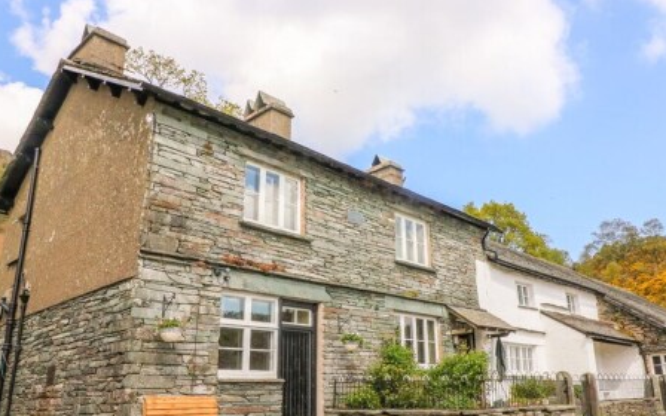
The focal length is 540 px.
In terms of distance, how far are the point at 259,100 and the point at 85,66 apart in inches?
156

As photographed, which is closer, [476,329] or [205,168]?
[205,168]

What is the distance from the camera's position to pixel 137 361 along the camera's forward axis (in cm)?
871

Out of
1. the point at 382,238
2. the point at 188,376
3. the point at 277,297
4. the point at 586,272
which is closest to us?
the point at 188,376

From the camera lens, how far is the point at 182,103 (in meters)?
10.4

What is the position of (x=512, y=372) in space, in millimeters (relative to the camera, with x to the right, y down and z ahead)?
(5748, 5266, 16784)

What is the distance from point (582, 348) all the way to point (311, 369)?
11.5 m

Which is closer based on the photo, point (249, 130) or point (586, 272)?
point (249, 130)

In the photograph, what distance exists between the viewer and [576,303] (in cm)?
2166

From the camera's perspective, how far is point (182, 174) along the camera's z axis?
33.8 feet

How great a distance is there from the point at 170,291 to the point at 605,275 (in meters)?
40.8

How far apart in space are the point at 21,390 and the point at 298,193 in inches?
303

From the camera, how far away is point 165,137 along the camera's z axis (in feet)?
33.8

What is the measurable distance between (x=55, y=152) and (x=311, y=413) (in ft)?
30.3

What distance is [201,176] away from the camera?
10.6m

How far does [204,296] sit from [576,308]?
17.2 metres

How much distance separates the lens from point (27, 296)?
13534mm

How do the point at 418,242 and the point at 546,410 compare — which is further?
the point at 418,242

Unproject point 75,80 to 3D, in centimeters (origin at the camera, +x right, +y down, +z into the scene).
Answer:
(-617, -305, 1360)

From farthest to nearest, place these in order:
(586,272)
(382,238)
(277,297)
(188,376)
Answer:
(586,272) → (382,238) → (277,297) → (188,376)

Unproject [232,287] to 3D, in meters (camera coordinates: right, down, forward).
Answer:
(-1.87, 1.51, 10.32)

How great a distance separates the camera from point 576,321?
64.1ft

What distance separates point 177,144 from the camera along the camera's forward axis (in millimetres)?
10404
